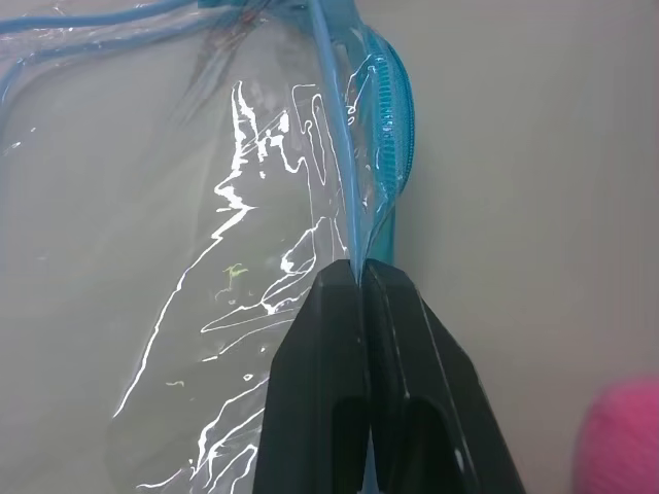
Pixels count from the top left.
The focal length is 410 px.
Estimate depth: pixel (x=391, y=142). I need it in m.
0.100 meters
Estimate depth: pixel (x=461, y=368). I need it in m.
0.063 meters
Estimate depth: pixel (x=224, y=46). I need it in m.
0.165 meters
Estimate depth: pixel (x=388, y=132). I need it in m.
0.101 meters
Estimate depth: pixel (x=401, y=182). I need it in m.
0.100 meters
Estimate depth: pixel (x=374, y=477). I need it in m.
0.065 meters
distance from camera to pixel (x=254, y=301)? I need it in m.
0.119 meters
